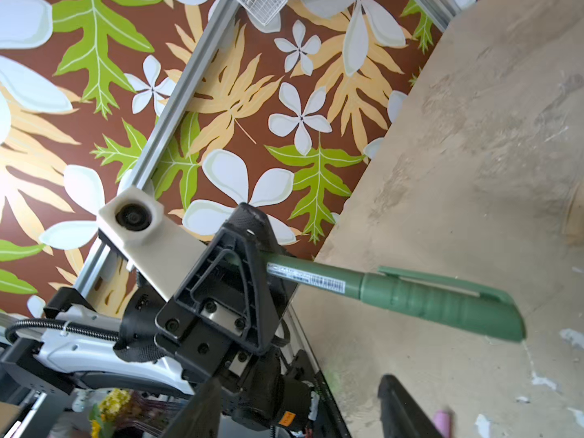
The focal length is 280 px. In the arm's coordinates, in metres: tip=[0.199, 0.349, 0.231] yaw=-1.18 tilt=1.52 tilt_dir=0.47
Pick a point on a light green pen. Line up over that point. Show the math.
Light green pen: pixel (465, 305)
Spot straight below the gripper: below the image
Gap right in the image ≈ 0.050 m
Gap up in the image ≈ 0.019 m
Image right, in the arm's axes = (cos(yaw), sin(yaw)) = (cos(-1.18), sin(-1.18)) = (0.381, -0.925)
Image up, in the arm's axes = (-sin(yaw), cos(yaw)) = (0.925, 0.381)
Move = gap right × image right + gap up × image up = 0.050 × (0.381, -0.925) + 0.019 × (0.925, 0.381) = (0.037, -0.039) m
Goal = tip + move = (0.199, 0.349) + (0.037, -0.039) = (0.236, 0.310) m
Length of the move = √(0.037² + (-0.039)²) = 0.054 m
Lined up to begin with (within 0.02 m)? 0.054 ≥ 0.02, so no
